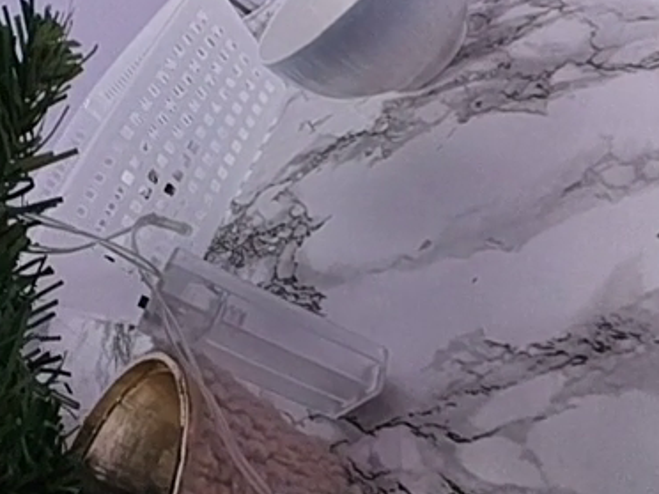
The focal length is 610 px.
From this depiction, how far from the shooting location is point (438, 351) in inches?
7.56

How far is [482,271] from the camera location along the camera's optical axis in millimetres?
195

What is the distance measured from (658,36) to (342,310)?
159 mm

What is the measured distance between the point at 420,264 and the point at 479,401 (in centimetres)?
6.6

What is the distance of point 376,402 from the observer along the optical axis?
0.202 meters

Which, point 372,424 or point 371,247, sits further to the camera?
point 371,247

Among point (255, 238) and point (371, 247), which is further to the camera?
point (255, 238)

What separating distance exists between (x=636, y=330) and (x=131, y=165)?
0.290 m

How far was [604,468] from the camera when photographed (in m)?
0.128

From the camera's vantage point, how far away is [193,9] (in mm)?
366

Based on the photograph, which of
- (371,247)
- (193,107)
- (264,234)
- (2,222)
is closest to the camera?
(2,222)

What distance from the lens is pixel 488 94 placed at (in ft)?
0.806

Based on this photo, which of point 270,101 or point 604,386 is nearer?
point 604,386

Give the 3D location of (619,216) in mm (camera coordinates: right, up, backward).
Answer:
(84, 9, -163)

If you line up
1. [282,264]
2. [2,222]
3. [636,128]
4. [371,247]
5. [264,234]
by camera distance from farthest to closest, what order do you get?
[264,234]
[282,264]
[371,247]
[636,128]
[2,222]

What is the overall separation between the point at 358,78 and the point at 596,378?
0.170 m

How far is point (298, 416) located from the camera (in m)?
0.222

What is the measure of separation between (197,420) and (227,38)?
30.5cm

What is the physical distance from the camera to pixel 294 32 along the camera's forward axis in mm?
313

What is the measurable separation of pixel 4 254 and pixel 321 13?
24.0cm

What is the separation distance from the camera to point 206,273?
172 mm

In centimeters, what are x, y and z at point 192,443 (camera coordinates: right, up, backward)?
(-3.2, -4.6, -13.7)

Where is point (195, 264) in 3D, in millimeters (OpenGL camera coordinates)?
(-38, -5, -170)
